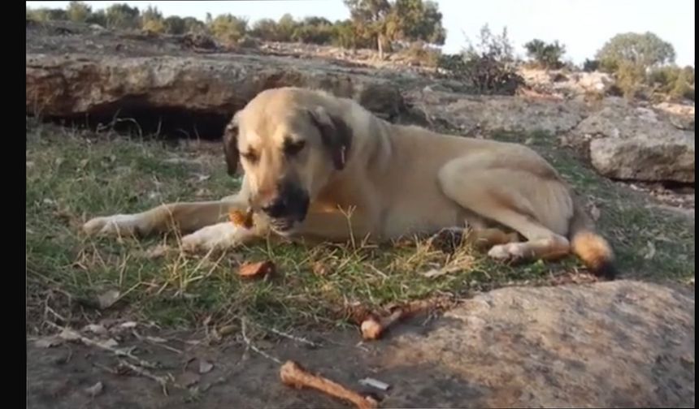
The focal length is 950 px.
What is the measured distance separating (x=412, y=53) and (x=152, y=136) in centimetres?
622

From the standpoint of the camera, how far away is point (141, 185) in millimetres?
5918

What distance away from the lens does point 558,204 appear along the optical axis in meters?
5.25

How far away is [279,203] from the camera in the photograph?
4379 millimetres

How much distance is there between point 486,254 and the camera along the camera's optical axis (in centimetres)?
483

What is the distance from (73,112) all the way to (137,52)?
1689mm

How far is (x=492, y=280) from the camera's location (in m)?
4.44

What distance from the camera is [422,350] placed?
346 centimetres

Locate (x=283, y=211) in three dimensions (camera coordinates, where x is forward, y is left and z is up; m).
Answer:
(4.39, 0.30, -0.03)

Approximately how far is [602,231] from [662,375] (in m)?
2.36

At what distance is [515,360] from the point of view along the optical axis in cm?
335

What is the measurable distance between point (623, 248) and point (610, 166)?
78.1 inches

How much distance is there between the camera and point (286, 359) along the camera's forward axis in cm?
344

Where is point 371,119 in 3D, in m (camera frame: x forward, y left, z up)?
(5.38, -0.13, 0.48)

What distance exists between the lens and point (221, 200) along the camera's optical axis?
5223 millimetres

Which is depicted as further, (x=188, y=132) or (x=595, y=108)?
(x=595, y=108)

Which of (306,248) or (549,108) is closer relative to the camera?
(306,248)

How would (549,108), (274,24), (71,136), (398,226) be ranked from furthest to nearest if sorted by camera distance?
(274,24) > (549,108) > (71,136) > (398,226)

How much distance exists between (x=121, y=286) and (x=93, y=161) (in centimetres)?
239

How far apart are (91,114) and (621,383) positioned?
5.13m

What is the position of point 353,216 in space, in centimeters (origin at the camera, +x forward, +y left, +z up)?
(494, -2, -6)

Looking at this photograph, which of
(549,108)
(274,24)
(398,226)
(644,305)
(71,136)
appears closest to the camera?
(644,305)

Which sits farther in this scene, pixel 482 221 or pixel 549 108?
pixel 549 108
